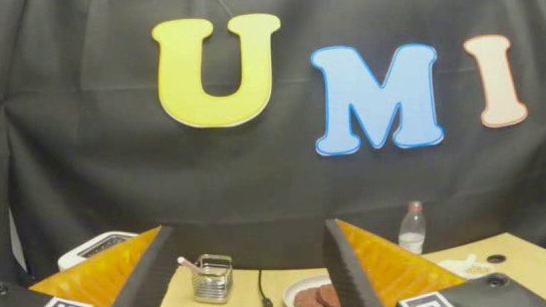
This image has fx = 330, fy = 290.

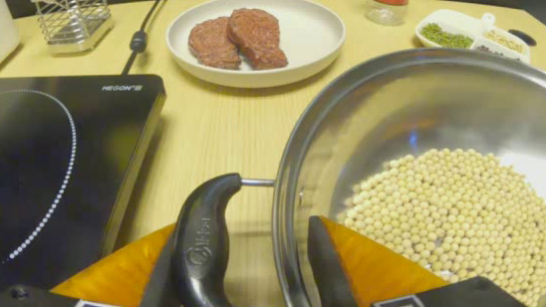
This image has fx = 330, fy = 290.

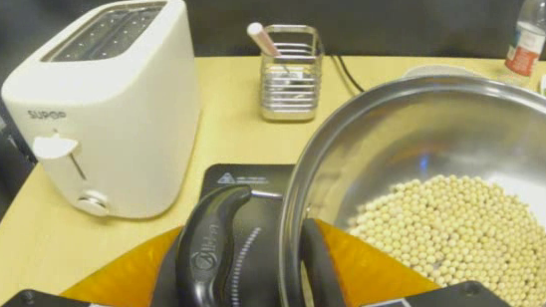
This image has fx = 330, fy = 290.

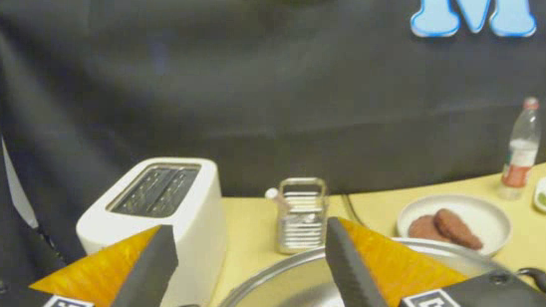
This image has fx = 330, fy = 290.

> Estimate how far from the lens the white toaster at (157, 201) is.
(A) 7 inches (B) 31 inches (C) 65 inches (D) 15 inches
(D)
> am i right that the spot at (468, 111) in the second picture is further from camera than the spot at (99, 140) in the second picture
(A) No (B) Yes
(B)
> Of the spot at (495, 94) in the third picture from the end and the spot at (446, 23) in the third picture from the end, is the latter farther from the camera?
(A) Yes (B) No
(A)
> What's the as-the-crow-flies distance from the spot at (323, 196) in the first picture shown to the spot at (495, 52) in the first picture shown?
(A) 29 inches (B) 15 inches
(A)
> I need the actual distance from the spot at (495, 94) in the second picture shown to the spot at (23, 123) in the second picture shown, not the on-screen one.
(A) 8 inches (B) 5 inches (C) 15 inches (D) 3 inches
(C)
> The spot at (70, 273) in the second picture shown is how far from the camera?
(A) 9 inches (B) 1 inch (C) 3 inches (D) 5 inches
(D)
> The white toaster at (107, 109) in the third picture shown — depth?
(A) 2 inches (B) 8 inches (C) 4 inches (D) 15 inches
(B)
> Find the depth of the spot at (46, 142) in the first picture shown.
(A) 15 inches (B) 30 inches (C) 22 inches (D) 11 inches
(B)
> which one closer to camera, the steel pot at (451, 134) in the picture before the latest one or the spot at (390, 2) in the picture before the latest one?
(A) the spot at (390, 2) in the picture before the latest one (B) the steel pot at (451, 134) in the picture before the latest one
(B)
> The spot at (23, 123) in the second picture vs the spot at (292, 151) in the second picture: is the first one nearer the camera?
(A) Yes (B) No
(B)
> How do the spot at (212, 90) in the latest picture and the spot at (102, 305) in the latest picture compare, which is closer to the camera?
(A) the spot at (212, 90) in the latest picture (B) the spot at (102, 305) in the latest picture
(B)
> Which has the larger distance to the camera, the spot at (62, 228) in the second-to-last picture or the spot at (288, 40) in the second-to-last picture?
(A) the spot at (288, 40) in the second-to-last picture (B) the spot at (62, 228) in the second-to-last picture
(A)
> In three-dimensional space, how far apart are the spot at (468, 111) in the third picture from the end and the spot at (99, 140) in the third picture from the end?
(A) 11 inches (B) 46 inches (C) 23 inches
(A)
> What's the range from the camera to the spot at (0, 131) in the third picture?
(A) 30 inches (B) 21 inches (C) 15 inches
(B)
